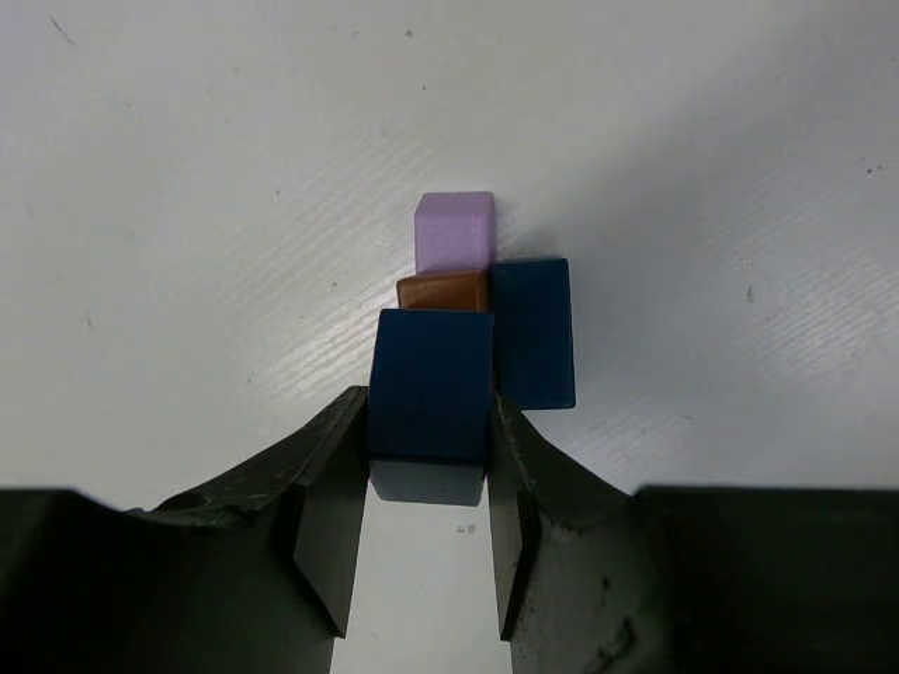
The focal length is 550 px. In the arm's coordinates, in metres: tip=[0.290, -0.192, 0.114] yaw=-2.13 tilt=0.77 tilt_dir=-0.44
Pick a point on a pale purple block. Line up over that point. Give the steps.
Pale purple block: at (454, 221)
Where the gripper would land: (427, 403)
Error right in the image: about -0.002 m
Error up in the image: about 0.056 m
Image right, in the arm's axes = (cos(yaw), sin(yaw)) = (cos(-2.13), sin(-2.13)) = (-0.531, -0.848)
Image up, in the arm's axes = (-sin(yaw), cos(yaw)) = (0.848, -0.531)
Move = error right * image right + error up * image up = -0.002 * (-0.531, -0.848) + 0.056 * (0.848, -0.531) = (0.049, -0.028) m
New position = tip + move = (0.290, -0.192) + (0.049, -0.028) = (0.339, -0.220) m
Length of the move = sqrt(0.049^2 + (-0.028)^2) = 0.056 m
Lined up already (within 0.02 m)? 0.056 >= 0.02, so no
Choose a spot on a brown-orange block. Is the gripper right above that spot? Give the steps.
Brown-orange block: at (454, 291)
Where the gripper would land: (427, 403)
Error right in the image: about 0.002 m
Error up in the image: about 0.029 m
Image right, in the arm's axes = (cos(yaw), sin(yaw)) = (cos(-2.13), sin(-2.13)) = (-0.531, -0.848)
Image up, in the arm's axes = (-sin(yaw), cos(yaw)) = (0.848, -0.531)
Move = error right * image right + error up * image up = 0.002 * (-0.531, -0.848) + 0.029 * (0.848, -0.531) = (0.024, -0.017) m
New position = tip + move = (0.290, -0.192) + (0.024, -0.017) = (0.314, -0.209) m
Length of the move = sqrt(0.024^2 + (-0.017)^2) = 0.029 m
Lined up (within 0.02 m)? 0.029 >= 0.02, so no
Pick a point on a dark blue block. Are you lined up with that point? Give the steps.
Dark blue block: at (531, 288)
Where the gripper would land: (427, 403)
Error right in the image: about 0.029 m
Error up in the image: about 0.030 m
Image right, in the arm's axes = (cos(yaw), sin(yaw)) = (cos(-2.13), sin(-2.13)) = (-0.531, -0.848)
Image up, in the arm's axes = (-sin(yaw), cos(yaw)) = (0.848, -0.531)
Move = error right * image right + error up * image up = 0.029 * (-0.531, -0.848) + 0.030 * (0.848, -0.531) = (0.010, -0.041) m
New position = tip + move = (0.290, -0.192) + (0.010, -0.041) = (0.300, -0.233) m
Length of the move = sqrt(0.010^2 + (-0.041)^2) = 0.042 m
Lined up (within 0.02 m)? 0.042 >= 0.02, so no
